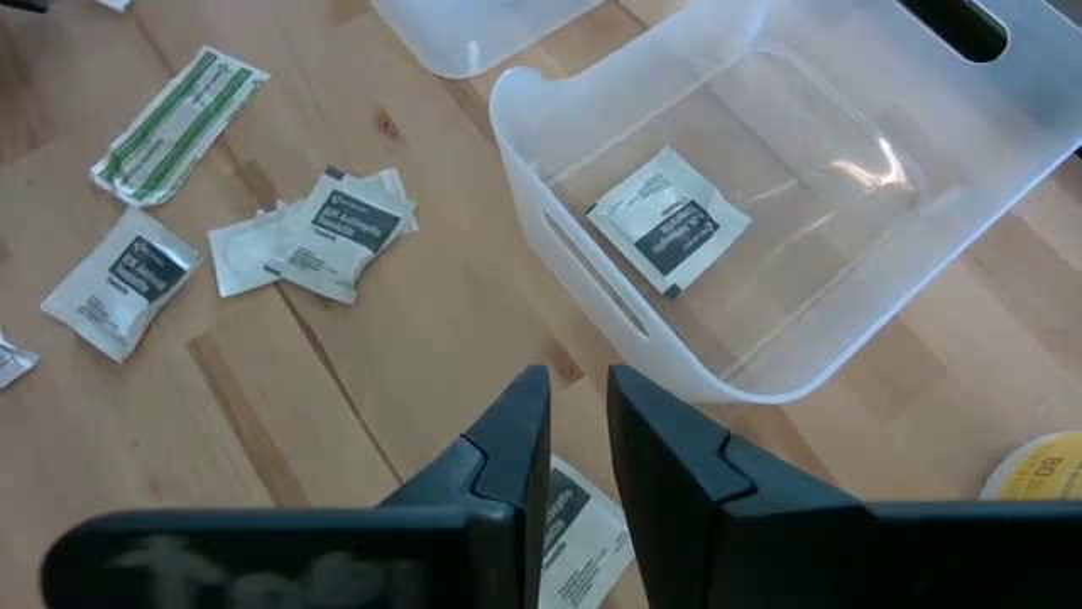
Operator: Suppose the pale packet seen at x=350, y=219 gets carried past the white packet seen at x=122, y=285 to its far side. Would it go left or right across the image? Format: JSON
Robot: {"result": "left"}
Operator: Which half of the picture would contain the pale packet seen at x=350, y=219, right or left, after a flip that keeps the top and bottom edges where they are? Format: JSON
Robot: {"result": "right"}
